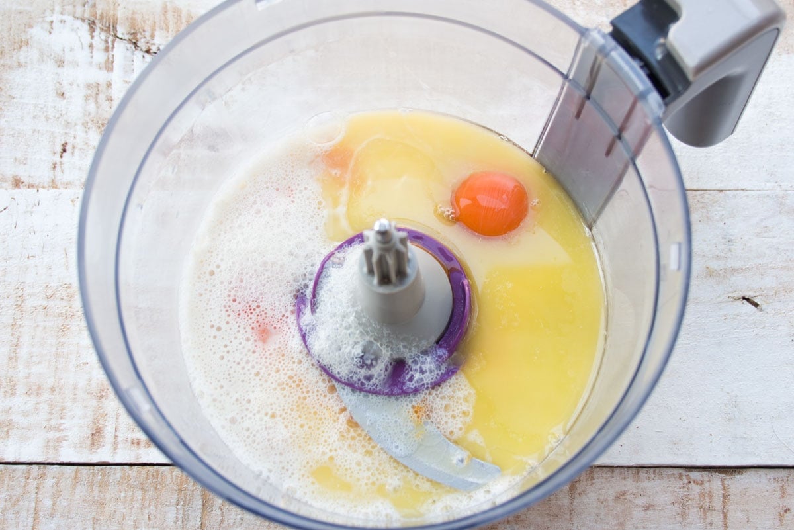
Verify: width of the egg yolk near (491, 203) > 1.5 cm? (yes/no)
yes
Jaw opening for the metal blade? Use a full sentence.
The metal blade measures 2.0 cm across.
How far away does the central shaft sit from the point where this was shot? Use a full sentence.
The central shaft is at a depth of 40.3 cm.
